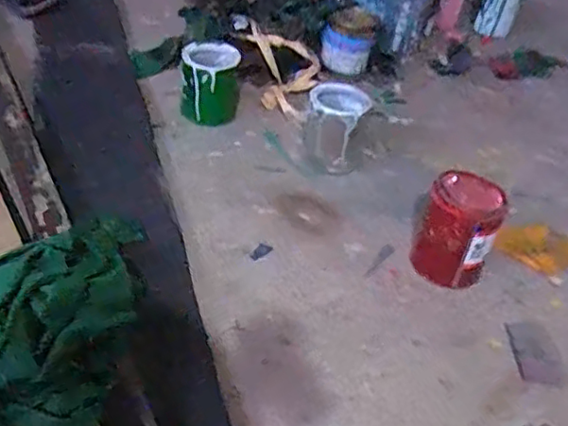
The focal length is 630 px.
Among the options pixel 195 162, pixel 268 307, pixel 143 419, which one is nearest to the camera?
pixel 143 419

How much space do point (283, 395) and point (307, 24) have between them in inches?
35.39

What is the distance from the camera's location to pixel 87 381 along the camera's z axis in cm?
65.2

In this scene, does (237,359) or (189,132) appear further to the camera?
(189,132)

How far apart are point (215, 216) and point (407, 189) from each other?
1.146 ft

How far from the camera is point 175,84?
1290 millimetres

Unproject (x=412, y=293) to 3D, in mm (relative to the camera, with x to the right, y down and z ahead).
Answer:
(189, 119, 937)

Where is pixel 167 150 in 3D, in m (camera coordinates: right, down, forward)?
(-0.208, -0.111, 1.114)

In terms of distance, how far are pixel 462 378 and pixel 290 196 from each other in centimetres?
40.6

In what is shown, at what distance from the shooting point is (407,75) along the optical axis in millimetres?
1444

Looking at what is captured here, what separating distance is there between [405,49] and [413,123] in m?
0.244

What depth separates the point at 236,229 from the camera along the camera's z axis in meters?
0.989

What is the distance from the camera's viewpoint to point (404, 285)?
0.946 metres

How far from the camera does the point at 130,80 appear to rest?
1.348 meters

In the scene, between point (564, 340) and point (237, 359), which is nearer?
point (237, 359)

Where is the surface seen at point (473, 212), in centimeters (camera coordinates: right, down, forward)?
(26.3, -0.1, 89.3)

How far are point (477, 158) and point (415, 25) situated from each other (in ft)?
1.389

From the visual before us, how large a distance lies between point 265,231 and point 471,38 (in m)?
0.881

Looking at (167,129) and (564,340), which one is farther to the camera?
(167,129)

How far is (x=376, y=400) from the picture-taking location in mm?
795

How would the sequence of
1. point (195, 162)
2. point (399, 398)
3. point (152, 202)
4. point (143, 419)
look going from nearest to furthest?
1. point (143, 419)
2. point (399, 398)
3. point (152, 202)
4. point (195, 162)

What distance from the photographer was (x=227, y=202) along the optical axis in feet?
3.383

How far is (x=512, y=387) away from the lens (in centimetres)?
82.9
